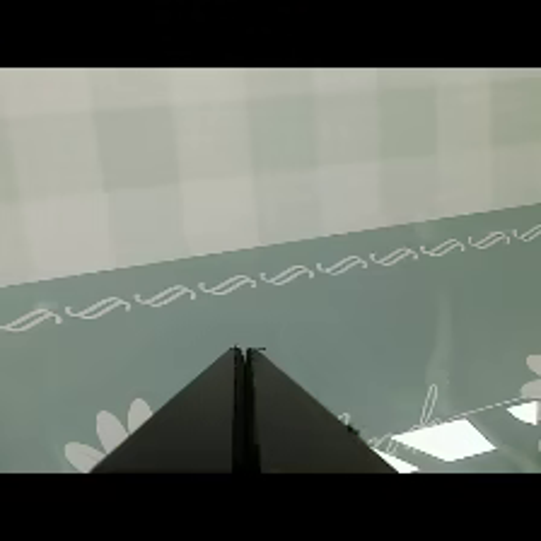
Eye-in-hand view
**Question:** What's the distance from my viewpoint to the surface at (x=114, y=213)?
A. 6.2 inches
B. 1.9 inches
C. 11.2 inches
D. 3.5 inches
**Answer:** C.

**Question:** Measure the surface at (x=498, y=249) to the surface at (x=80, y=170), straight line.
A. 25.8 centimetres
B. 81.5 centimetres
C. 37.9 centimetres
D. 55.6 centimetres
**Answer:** A.

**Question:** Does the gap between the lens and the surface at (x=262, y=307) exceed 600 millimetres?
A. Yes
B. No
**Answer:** B.

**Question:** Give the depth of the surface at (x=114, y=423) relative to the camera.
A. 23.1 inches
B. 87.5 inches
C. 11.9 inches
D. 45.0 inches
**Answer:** C.

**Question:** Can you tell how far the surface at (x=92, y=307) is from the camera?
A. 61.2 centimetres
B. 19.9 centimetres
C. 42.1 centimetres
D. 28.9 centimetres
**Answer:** D.

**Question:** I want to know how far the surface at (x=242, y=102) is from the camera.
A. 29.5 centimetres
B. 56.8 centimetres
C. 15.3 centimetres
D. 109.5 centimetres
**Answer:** A.

